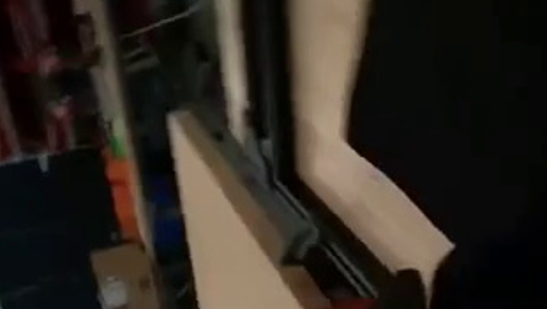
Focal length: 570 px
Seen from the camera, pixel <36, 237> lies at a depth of 4516 millimetres.
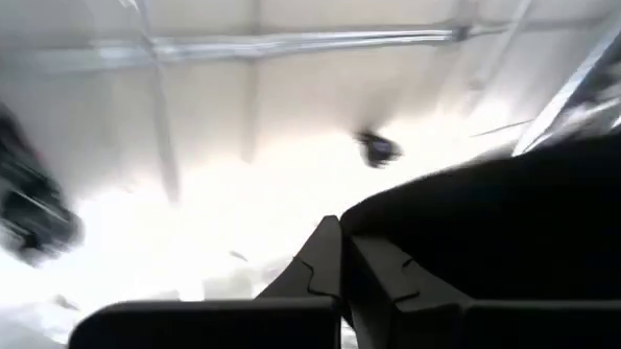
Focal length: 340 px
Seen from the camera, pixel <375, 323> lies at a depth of 73 millimetres.
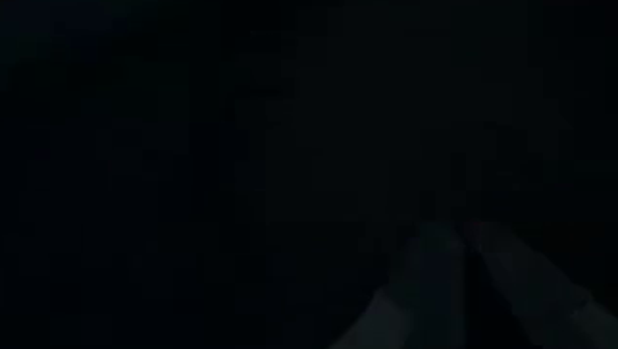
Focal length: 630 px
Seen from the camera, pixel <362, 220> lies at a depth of 309 millimetres.
